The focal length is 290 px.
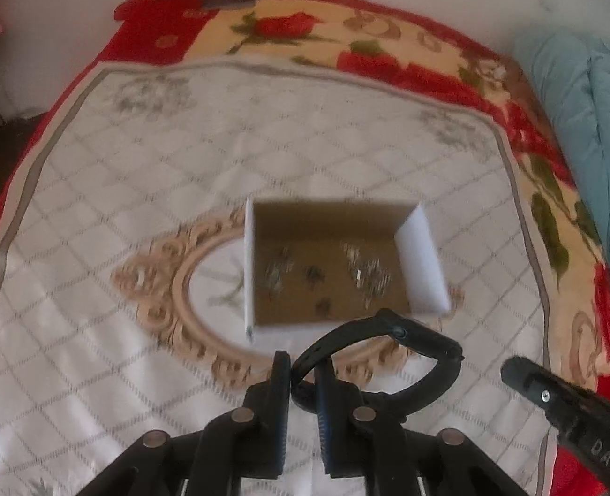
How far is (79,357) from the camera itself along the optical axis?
0.218 m

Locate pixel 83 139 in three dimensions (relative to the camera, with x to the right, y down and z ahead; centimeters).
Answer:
(-33.5, -18.1, 32.2)

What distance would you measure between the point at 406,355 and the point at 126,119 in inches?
19.88

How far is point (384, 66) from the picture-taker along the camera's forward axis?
52.4 cm

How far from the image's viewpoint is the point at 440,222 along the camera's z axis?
36.3cm

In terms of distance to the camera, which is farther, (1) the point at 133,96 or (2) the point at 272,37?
(2) the point at 272,37

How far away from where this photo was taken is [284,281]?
296 millimetres

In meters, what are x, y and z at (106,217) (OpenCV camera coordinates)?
(-0.240, -0.044, 0.289)

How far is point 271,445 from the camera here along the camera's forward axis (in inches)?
2.38

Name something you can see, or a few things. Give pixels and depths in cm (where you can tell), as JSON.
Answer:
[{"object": "gold oval motif", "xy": [166, 293], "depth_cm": 27.0}, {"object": "light blue cloth", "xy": [602, 152]}, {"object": "red floral blanket", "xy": [372, 58], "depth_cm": 52.7}, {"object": "black watch band", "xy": [415, 339]}]

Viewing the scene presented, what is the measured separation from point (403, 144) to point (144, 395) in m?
0.482

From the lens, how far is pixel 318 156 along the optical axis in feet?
1.252

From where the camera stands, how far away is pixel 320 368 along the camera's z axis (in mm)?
113

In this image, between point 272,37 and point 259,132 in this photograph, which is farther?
point 272,37

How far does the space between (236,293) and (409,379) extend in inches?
8.00

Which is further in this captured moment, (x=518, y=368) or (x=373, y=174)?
(x=373, y=174)

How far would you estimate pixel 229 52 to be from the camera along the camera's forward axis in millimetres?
483

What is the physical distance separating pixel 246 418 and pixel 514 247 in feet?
1.551
